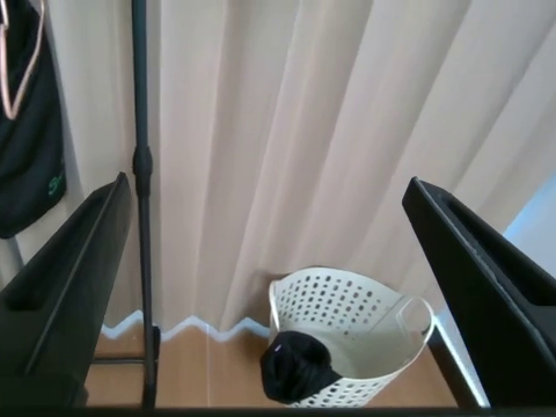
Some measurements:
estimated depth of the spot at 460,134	92 cm.
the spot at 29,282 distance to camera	10 cm.
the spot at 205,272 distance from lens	113 cm.
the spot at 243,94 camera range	77 cm.
